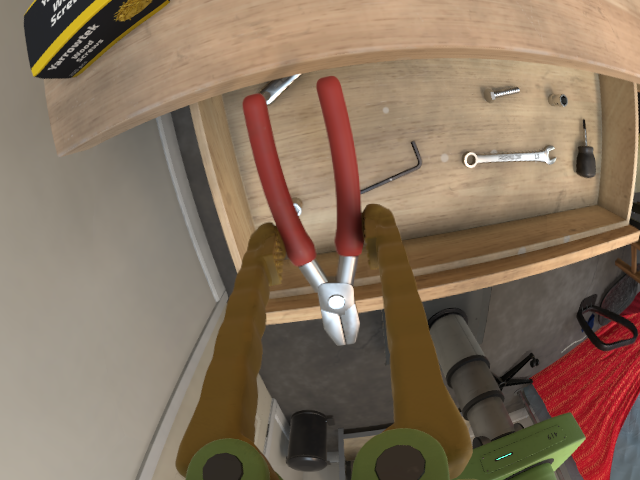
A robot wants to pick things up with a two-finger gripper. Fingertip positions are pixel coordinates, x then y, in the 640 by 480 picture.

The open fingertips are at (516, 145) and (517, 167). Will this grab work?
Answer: Yes

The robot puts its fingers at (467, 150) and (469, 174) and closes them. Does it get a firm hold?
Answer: No

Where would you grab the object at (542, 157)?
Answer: [[511, 143], [513, 170]]

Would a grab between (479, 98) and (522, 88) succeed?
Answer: Yes

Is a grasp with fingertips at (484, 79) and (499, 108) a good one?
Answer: Yes

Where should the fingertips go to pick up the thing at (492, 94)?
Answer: [[498, 81], [505, 104]]

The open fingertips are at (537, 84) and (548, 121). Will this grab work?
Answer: No

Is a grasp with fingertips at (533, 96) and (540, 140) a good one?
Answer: No

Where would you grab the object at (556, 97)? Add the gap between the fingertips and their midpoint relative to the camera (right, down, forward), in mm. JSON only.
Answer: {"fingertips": [[552, 86], [555, 113]], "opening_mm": 39, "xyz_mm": [338, -202, 286]}

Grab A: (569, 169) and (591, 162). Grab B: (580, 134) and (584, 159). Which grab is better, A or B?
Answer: A

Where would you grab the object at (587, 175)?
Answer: [[572, 180], [591, 143]]

